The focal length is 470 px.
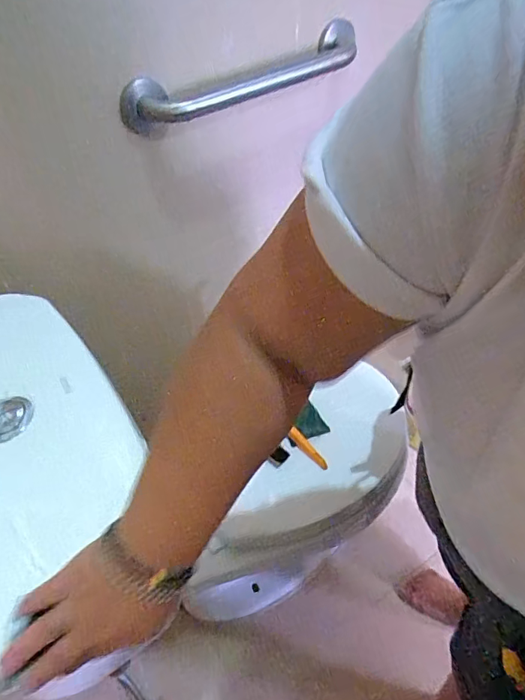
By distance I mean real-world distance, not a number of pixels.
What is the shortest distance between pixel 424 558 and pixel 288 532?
518 millimetres

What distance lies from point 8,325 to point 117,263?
0.34 m

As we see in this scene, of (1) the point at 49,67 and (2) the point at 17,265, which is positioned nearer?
(1) the point at 49,67

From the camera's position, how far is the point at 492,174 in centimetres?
17.0

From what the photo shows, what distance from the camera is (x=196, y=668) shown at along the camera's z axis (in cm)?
95.5

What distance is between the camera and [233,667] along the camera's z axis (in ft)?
3.18

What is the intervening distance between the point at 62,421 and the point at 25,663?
0.22 metres

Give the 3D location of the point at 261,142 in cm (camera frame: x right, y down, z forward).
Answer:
(-0.2, -36.2, 81.7)

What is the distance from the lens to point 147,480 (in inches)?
13.57

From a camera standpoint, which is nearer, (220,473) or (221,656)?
(220,473)

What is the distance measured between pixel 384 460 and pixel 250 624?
529 mm

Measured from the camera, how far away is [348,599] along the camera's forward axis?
1047 mm

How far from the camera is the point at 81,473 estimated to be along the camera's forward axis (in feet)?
1.55

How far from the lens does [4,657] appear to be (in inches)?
13.12

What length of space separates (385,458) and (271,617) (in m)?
0.51

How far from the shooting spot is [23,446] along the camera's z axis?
0.46 meters

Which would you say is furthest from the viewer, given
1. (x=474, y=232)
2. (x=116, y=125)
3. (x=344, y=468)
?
(x=344, y=468)

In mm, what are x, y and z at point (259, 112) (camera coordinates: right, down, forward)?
(-5, -388, 765)

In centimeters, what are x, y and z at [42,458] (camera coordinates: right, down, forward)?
(-21.9, 10.8, 46.5)

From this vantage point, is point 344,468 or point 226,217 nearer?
point 344,468

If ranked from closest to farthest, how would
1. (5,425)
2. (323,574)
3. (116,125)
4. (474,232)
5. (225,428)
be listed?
(474,232), (225,428), (5,425), (116,125), (323,574)

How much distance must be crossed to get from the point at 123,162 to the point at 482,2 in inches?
25.01

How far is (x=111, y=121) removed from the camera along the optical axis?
0.63 meters
